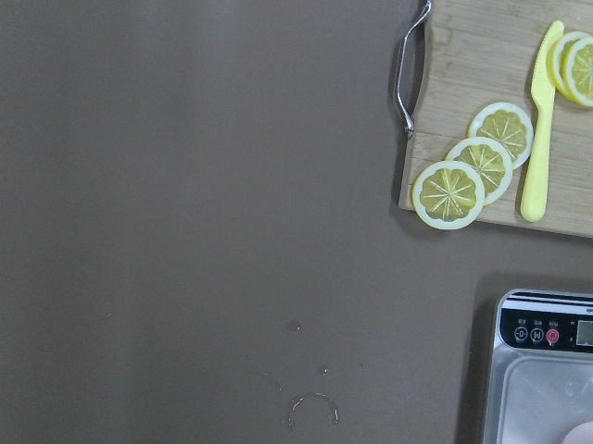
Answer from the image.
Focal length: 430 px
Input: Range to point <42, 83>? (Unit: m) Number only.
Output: 0.342
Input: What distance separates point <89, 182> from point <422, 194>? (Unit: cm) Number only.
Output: 27.0
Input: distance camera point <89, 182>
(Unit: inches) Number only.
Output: 13.7
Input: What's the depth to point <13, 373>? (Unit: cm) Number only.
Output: 34.4
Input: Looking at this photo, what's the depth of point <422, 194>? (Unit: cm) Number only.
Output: 35.4
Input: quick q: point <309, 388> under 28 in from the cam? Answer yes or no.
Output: yes
